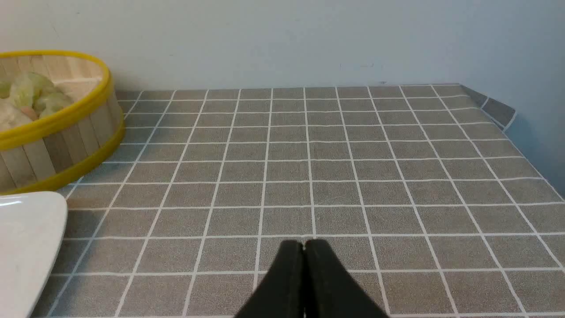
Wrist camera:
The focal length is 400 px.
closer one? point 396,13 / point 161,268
Point 161,268
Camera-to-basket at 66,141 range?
0.388 m
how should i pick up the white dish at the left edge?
grip its rim and keep it level
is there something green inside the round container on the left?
yes, there's something pale green in it.
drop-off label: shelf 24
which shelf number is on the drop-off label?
the label says shelf 24.
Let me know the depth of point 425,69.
0.583 m
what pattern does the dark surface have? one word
grid
